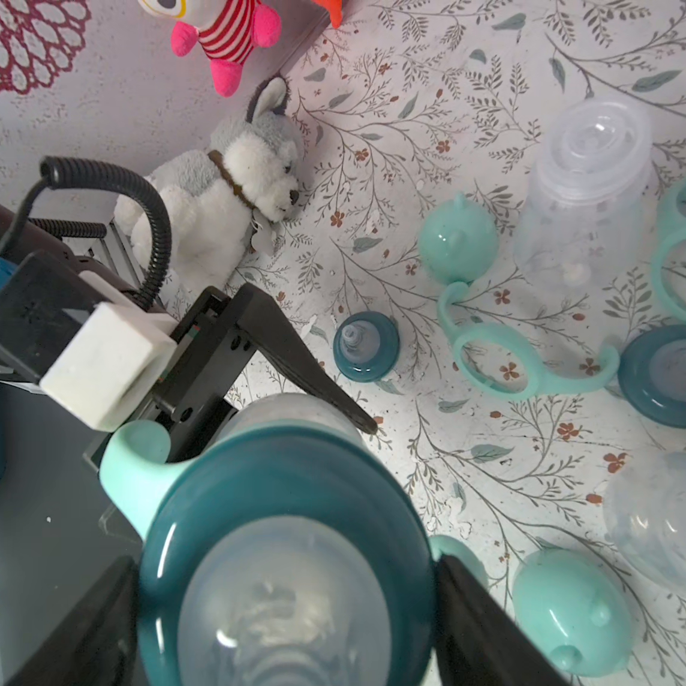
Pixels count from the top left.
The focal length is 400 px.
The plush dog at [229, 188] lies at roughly 17.6 inches from the camera.
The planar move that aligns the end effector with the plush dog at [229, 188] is 2.7 inches left and 1.6 inches up.
